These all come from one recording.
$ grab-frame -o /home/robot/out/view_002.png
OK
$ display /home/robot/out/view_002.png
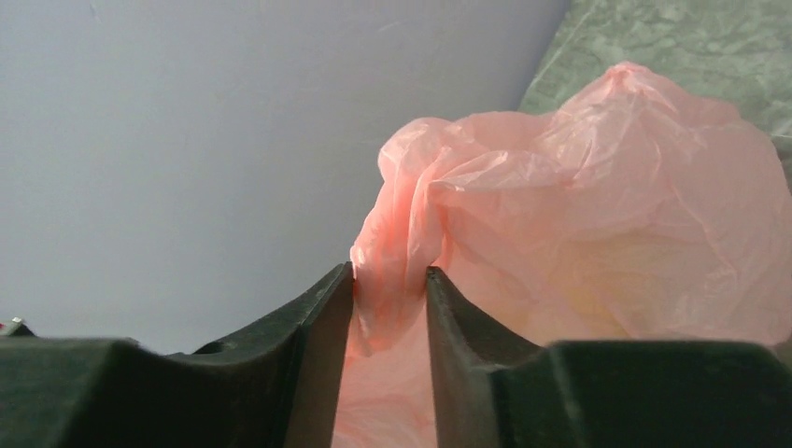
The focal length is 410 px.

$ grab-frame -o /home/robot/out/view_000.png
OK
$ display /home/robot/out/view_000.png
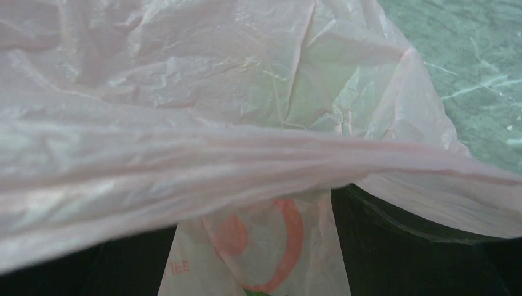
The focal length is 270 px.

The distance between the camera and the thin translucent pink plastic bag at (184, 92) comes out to 21 cm.
